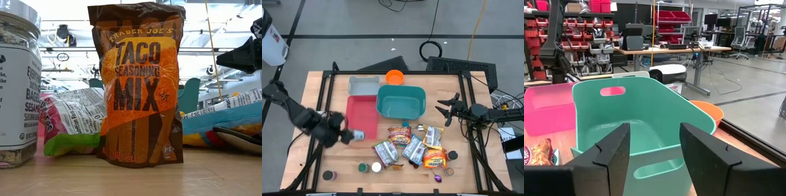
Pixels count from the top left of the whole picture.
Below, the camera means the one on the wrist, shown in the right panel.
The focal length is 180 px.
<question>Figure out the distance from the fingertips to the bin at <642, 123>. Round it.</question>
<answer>0.34 meters</answer>
